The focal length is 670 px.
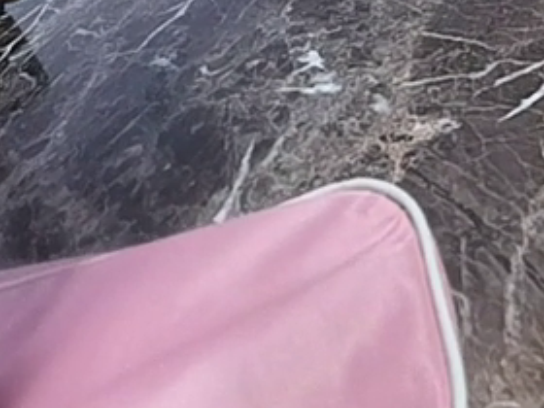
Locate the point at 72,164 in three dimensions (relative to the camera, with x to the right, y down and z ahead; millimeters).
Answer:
(-85, -18, 277)

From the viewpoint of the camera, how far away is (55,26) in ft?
1.54

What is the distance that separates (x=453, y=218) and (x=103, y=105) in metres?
0.20

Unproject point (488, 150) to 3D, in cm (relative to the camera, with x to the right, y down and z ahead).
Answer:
(6.5, -1.7, 19.4)

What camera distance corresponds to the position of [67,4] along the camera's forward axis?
0.51m

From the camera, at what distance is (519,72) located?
0.22 metres

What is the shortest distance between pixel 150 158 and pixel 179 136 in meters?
0.01

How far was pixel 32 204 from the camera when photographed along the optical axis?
0.26 m

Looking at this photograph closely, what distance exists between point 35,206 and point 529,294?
19.2 centimetres

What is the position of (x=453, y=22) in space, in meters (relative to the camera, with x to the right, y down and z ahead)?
(0.075, -0.078, 0.269)

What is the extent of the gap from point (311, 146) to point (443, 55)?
0.07 m

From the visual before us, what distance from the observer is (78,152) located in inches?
11.13

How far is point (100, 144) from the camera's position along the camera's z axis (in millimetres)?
282

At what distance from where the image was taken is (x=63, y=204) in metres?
0.25

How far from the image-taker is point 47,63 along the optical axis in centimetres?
40.5

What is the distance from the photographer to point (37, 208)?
0.26 m

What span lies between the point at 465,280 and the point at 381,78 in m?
0.11

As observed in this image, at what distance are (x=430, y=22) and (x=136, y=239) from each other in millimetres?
154
